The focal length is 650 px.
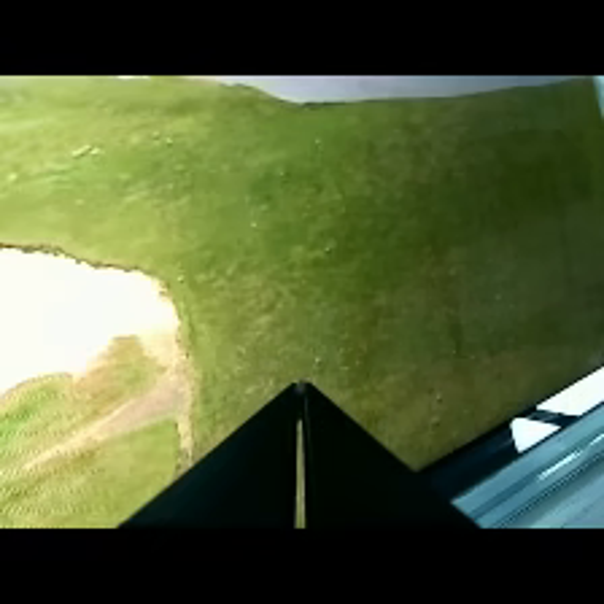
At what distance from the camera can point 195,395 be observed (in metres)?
0.324

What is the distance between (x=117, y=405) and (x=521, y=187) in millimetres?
295

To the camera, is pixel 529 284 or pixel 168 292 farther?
pixel 529 284

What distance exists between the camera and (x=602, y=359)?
475 millimetres

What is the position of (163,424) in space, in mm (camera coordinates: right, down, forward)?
(-58, 55, 317)

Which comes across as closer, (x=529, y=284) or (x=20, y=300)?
(x=20, y=300)

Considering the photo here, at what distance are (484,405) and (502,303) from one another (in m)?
0.068

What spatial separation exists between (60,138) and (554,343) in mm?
343

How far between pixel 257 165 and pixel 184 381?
0.384 ft

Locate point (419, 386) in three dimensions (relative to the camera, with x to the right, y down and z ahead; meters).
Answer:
(0.083, 0.045, 0.391)

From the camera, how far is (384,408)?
37.9 cm

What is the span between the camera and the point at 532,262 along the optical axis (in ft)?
1.429

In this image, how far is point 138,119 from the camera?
0.307m

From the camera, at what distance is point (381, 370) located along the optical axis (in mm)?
377

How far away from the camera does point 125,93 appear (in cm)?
30.4

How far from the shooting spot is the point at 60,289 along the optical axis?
293 millimetres

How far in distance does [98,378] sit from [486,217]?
0.855ft

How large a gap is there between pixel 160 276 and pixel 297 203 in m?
0.086

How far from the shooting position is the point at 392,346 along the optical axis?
1.249ft

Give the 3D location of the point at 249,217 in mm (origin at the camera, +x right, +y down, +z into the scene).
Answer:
(-17, -49, 335)
